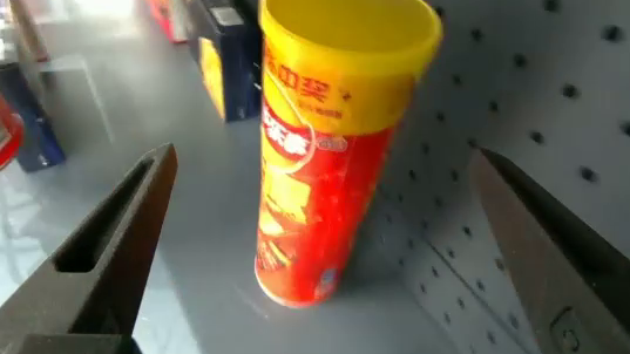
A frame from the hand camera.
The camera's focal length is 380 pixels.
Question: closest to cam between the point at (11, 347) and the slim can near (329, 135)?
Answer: point at (11, 347)

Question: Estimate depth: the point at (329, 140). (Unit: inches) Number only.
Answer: 6

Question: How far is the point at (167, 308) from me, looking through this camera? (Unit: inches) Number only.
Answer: 11

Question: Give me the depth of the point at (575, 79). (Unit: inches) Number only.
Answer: 6

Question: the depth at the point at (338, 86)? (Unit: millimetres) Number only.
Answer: 135

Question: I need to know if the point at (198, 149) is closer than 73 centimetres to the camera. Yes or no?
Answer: yes

